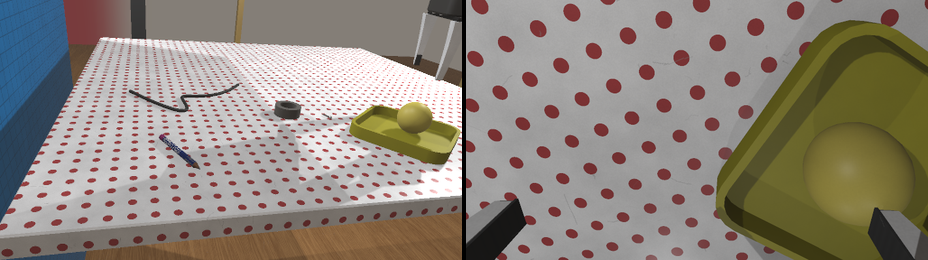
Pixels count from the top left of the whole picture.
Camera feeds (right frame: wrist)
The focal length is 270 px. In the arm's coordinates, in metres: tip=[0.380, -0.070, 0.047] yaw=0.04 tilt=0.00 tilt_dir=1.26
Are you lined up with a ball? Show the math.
Ball: at (857, 172)
Going straight down, the gripper lands at: (712, 104)
Error right in the image ≈ 0.074 m
Error up in the image ≈ -0.013 m
Image right, in the arm's axes = (cos(yaw), sin(yaw)) = (cos(0.04), sin(0.04)) = (0.999, 0.040)
Image up, in the arm's axes = (-sin(yaw), cos(yaw)) = (-0.040, 0.999)
Move = error right × image right + error up × image up = 0.074 × (0.999, 0.040) + (-0.013) × (-0.040, 0.999) = (0.074, -0.010) m
Target = tip + move = (0.380, -0.070) + (0.074, -0.010) = (0.454, -0.080) m
Distance to move = √(0.074² + (-0.010)²) = 0.075 m
Lined up (within 0.02 m)? 0.075 ≥ 0.02, so no
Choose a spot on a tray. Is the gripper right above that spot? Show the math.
Tray: at (882, 98)
Going straight down, the gripper lands at: (712, 104)
Error right in the image ≈ 0.106 m
Error up in the image ≈ 0.007 m
Image right, in the arm's axes = (cos(yaw), sin(yaw)) = (cos(0.04), sin(0.04)) = (0.999, 0.040)
Image up, in the arm's axes = (-sin(yaw), cos(yaw)) = (-0.040, 0.999)
Move = error right × image right + error up × image up = 0.106 × (0.999, 0.040) + 0.007 × (-0.040, 0.999) = (0.106, 0.011) m
Target = tip + move = (0.380, -0.070) + (0.106, 0.011) = (0.486, -0.059) m
Distance to move = √(0.106² + 0.011²) = 0.107 m
Lined up (within 0.02 m)? 0.107 ≥ 0.02, so no
